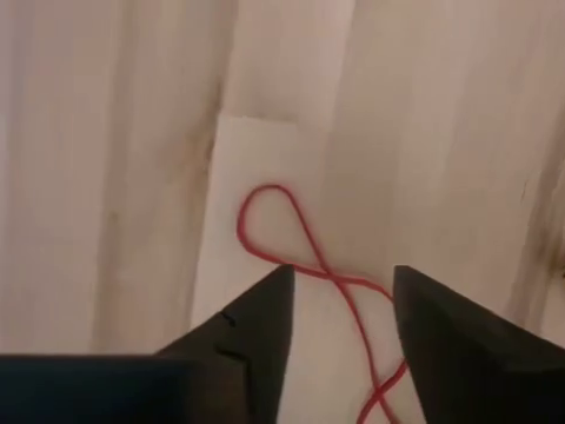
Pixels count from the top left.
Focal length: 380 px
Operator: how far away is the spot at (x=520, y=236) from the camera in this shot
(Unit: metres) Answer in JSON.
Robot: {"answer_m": 0.143}
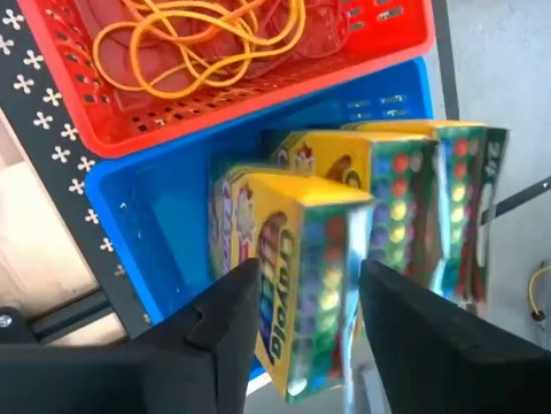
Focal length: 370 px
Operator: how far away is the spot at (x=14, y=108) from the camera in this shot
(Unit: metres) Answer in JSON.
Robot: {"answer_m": 0.161}
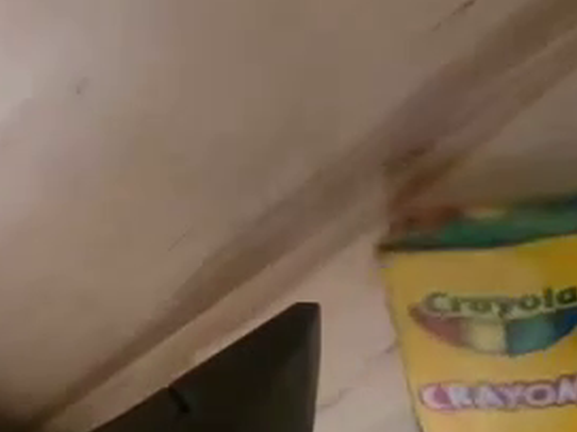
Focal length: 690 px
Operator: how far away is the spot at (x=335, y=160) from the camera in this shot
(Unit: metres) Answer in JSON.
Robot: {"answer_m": 0.110}
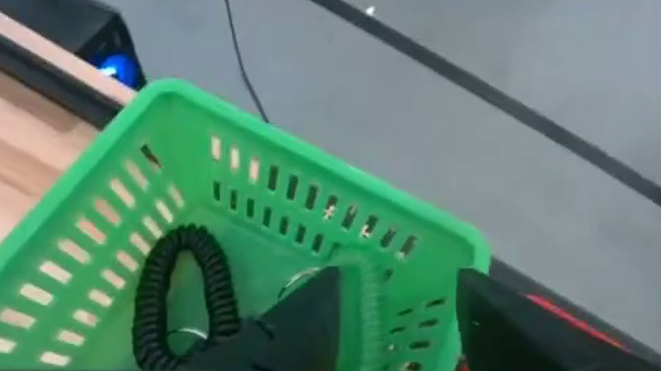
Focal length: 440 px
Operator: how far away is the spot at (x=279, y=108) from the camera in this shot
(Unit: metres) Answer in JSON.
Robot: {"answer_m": 1.325}
